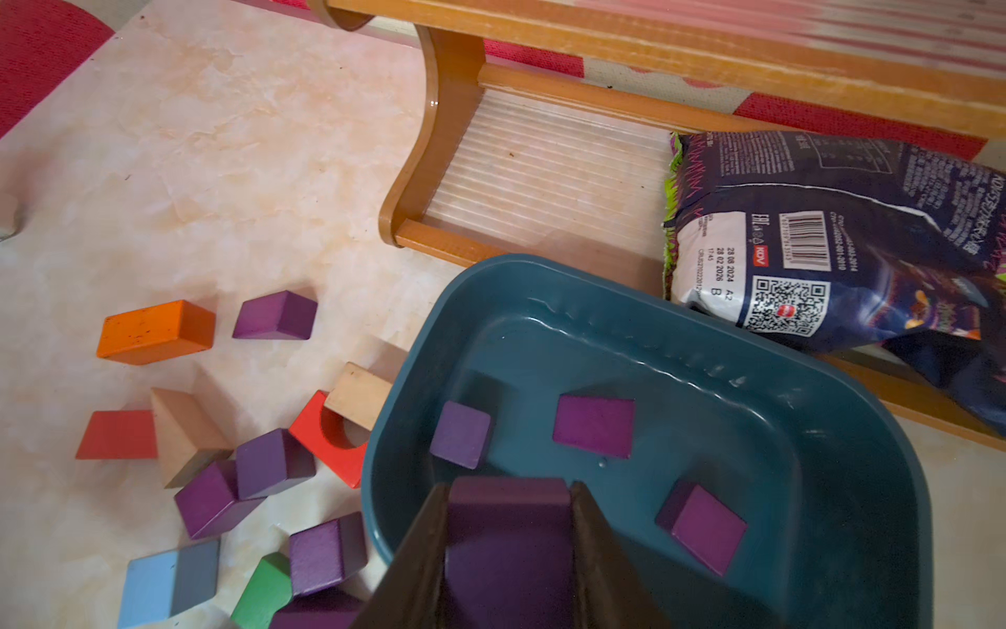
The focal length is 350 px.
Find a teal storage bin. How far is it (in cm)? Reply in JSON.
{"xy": [752, 422], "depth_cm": 22.5}
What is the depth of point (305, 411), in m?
0.224
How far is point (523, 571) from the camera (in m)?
0.079
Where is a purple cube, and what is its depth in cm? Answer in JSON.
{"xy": [697, 518], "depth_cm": 18.6}
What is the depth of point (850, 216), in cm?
19.0
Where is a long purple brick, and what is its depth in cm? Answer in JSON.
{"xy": [508, 560], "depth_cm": 8.0}
